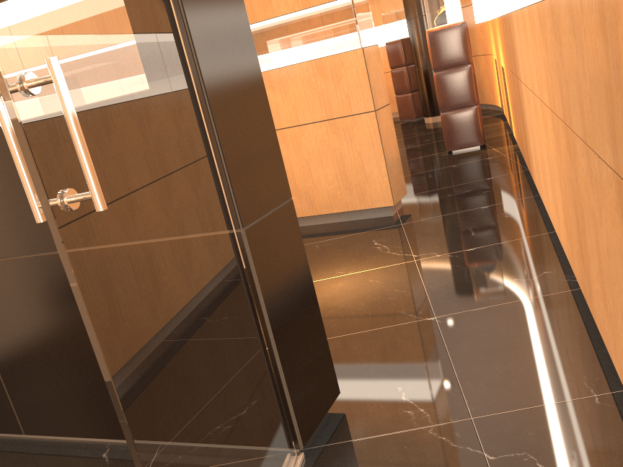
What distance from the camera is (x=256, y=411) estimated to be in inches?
83.2

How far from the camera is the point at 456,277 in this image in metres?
3.88

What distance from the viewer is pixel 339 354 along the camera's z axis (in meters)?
3.22

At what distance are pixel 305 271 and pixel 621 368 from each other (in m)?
1.21

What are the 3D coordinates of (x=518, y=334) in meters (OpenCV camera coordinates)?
(0.98, 0.48, 2.99)

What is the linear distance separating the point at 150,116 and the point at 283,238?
82 centimetres

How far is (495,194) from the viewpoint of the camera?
218 inches

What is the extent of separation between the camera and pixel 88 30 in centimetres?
154

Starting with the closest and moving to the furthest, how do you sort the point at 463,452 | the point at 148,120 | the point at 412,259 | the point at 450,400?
the point at 148,120 → the point at 463,452 → the point at 450,400 → the point at 412,259

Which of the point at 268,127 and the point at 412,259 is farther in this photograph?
the point at 412,259

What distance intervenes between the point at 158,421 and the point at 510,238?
10.8 feet

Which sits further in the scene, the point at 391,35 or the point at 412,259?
the point at 391,35

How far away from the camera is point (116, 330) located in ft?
4.76

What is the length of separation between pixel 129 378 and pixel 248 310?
75 cm

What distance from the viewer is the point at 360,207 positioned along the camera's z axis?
5.69 metres

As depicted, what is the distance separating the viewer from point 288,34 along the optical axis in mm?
5446

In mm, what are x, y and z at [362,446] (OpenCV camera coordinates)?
(194, 814, 2418)

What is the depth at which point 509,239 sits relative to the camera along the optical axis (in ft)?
14.2

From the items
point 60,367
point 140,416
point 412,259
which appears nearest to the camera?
point 140,416

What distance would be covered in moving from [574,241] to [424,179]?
3.83 meters

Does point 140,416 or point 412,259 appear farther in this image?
point 412,259

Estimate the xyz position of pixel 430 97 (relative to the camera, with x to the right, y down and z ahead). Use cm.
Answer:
(205, -234, 1105)

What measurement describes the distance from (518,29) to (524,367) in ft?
8.70
